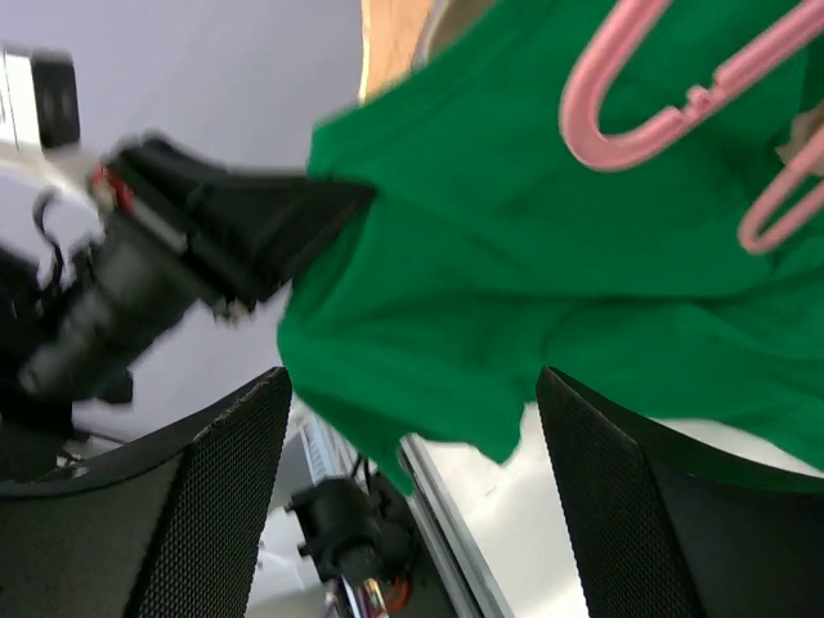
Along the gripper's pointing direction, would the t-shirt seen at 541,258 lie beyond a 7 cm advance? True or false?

True.

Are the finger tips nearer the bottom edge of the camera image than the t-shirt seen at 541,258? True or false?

True.

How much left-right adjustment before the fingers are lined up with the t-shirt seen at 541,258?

Right: 7.7 cm.

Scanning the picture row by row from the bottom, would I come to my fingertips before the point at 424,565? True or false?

False.

